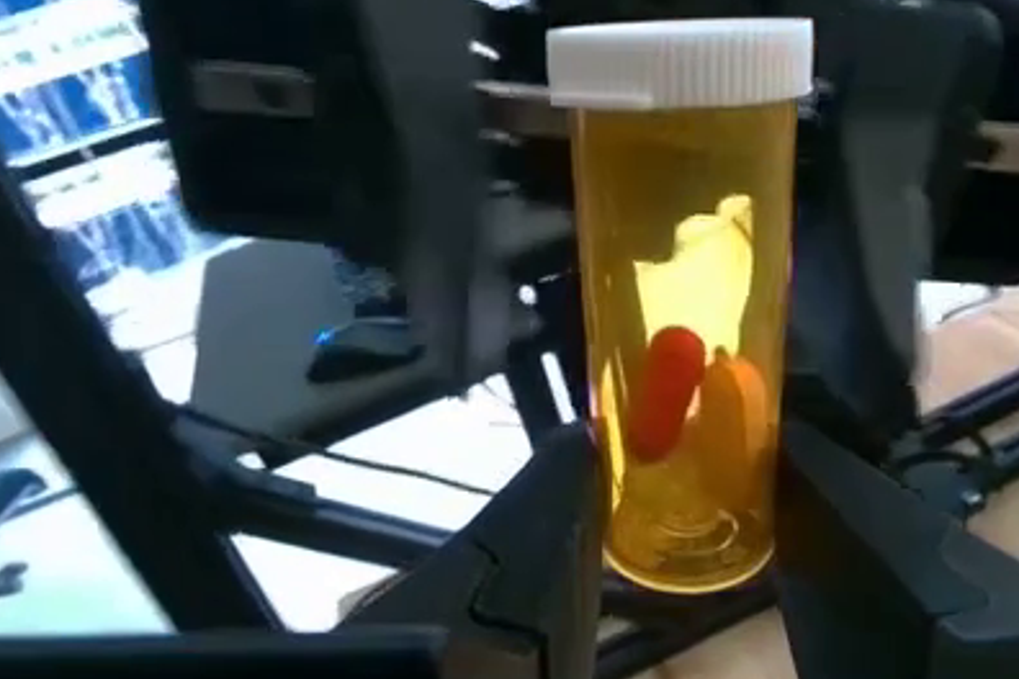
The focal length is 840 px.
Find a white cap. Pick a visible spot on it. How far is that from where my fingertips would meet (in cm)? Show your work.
Where the fingertips would meet: pixel (686, 457), depth ~ 10.9 cm
White cap: pixel (721, 60), depth ~ 7.8 cm
Forward = object depth - fingertip depth = 7.8 - 10.9 = -3.1 cm
Right of the fingertips ~ 0.0 cm
Down from the fingertips ~ -4.2 cm
Distance = sqrt(forward**2 + right**2 + down**2) = sqrt((-3.1)**2 + 0.0**2 + (-4.2)**2) = 5.2 cm
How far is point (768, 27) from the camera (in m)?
0.08
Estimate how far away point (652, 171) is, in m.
0.08
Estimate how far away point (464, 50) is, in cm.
13.1
